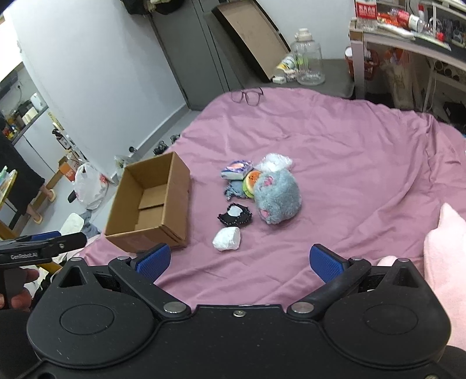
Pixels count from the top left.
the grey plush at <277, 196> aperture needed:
3.1 inches
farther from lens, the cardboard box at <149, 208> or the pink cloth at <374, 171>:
the cardboard box
